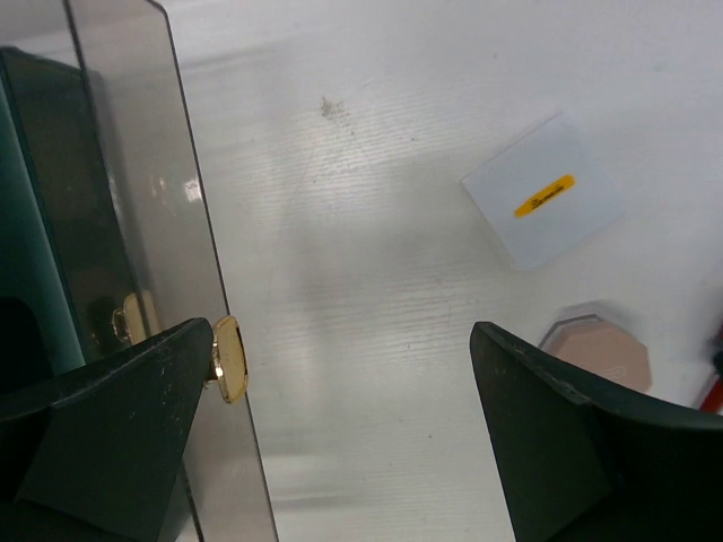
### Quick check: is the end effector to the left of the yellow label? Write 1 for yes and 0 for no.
1

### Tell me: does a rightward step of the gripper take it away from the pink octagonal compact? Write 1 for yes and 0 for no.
0

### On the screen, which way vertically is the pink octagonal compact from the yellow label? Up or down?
down

